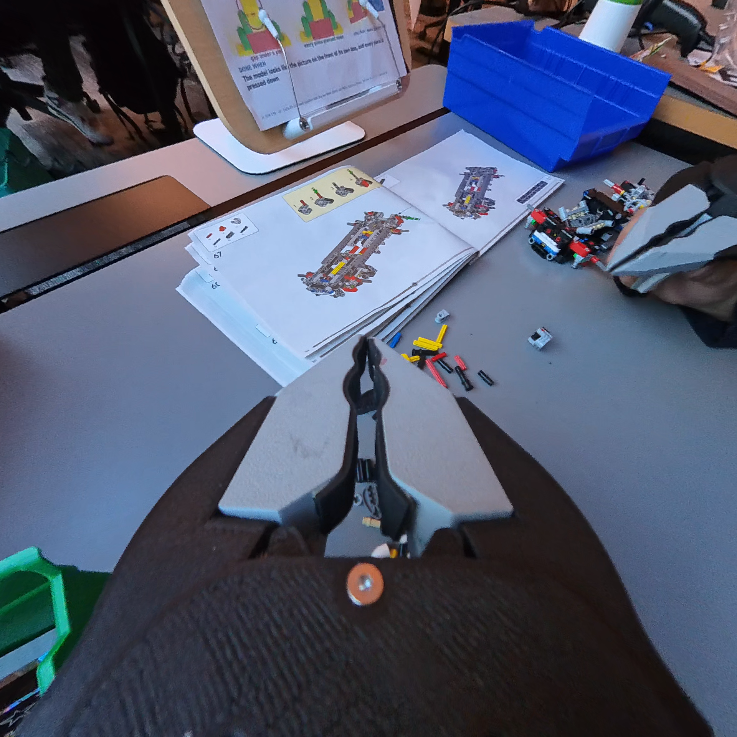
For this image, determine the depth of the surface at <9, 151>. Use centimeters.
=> The depth is 110.9 centimeters.
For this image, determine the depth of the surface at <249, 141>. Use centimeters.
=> The depth is 32.4 centimeters.
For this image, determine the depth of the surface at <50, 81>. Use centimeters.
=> The depth is 137.1 centimeters.
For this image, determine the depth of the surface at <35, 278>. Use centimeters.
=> The depth is 29.5 centimeters.
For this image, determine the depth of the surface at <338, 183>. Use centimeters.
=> The depth is 36.5 centimeters.
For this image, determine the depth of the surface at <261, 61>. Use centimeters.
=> The depth is 31.2 centimeters.
